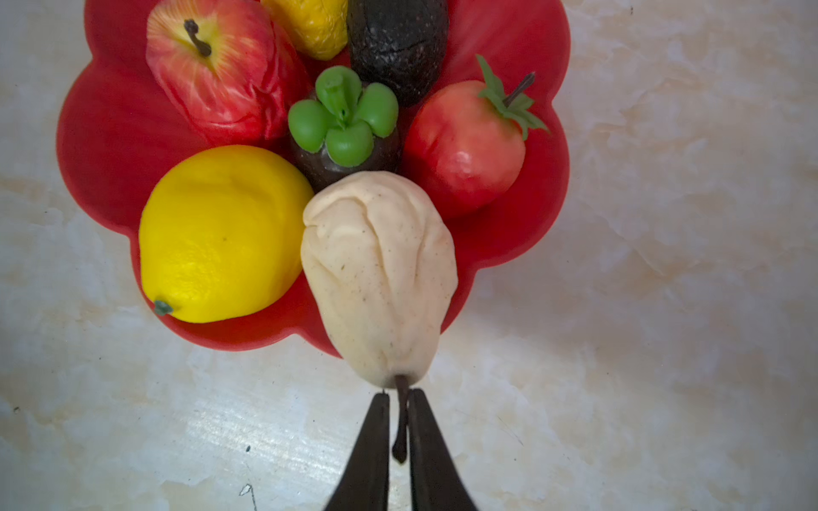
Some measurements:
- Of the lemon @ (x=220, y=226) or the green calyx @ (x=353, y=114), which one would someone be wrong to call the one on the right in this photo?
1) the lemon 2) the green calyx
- 1)
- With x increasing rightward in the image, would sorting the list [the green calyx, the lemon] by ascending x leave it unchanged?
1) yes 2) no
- 2)
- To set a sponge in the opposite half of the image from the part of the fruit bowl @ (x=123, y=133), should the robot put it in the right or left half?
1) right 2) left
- 1)
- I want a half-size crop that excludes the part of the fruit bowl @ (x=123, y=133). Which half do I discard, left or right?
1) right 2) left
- 2)
